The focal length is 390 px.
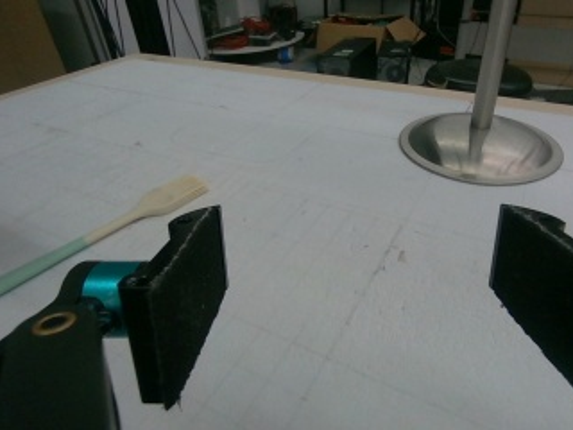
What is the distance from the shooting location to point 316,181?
33.3 centimetres

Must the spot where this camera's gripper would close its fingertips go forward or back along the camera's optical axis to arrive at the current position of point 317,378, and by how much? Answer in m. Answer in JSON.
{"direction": "forward", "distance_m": 0.077}

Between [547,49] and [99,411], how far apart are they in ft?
7.040

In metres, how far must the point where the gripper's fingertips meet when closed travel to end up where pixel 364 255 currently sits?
0.148

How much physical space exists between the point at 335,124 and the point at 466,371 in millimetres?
301

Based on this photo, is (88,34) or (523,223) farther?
(88,34)

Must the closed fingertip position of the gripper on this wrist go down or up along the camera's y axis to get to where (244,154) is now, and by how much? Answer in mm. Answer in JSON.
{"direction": "up", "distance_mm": 65}

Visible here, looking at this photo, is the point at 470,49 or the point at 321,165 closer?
the point at 321,165

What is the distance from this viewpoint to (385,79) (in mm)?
1797

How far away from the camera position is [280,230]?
0.284 m

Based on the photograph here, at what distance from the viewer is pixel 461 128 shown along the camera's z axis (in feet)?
1.255

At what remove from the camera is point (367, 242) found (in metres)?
0.264

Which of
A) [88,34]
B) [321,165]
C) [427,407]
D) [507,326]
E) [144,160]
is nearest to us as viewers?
[427,407]

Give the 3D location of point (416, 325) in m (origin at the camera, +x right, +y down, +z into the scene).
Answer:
(0.071, 0.060, 0.206)

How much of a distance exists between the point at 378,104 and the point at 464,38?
5.409 feet

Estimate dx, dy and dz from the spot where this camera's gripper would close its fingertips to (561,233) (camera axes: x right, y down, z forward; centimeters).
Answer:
(3.9, -0.2, -3.5)

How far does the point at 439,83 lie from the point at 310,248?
3.482ft

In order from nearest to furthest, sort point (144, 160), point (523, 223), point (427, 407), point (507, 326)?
point (523, 223) < point (427, 407) < point (507, 326) < point (144, 160)

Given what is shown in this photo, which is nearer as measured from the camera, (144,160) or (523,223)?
(523,223)

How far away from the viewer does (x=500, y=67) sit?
313mm

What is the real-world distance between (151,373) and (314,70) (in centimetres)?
287.4

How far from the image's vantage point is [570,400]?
6.49 inches

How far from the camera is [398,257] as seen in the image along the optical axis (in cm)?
25.0

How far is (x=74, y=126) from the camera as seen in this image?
1.571ft

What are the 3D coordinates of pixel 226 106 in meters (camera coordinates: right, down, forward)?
(-0.074, -0.136, 0.496)

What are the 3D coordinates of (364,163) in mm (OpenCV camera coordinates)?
(71, -46, 350)

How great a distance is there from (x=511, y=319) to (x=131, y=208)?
28.2cm
